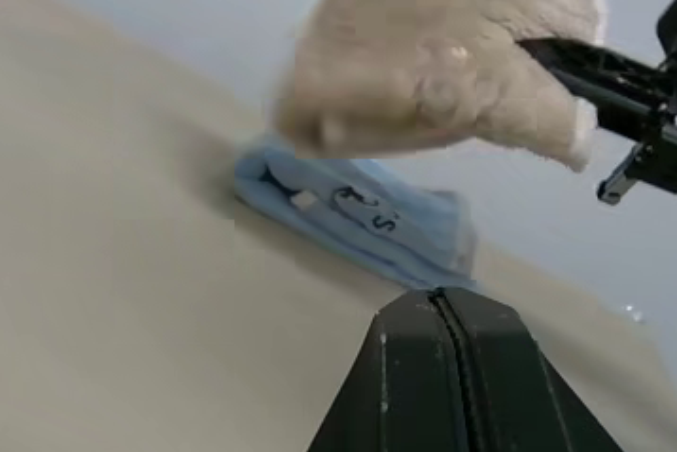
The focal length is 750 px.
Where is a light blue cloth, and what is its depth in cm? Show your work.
Location: (350, 199)
Edge pixels: (236, 168), (474, 255)
Span in the image = sqrt((474 - 236)**2 + (255 - 168)**2) = 253 px
True span ~ 15.1 cm
Depth = focal length * true span / span in the image = 750 * 15.1 / 253 = 44.8 cm
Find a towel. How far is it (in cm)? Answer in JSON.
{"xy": [439, 42], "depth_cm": 28.8}
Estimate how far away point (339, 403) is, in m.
0.074
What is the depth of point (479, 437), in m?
0.065
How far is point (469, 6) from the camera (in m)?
0.296
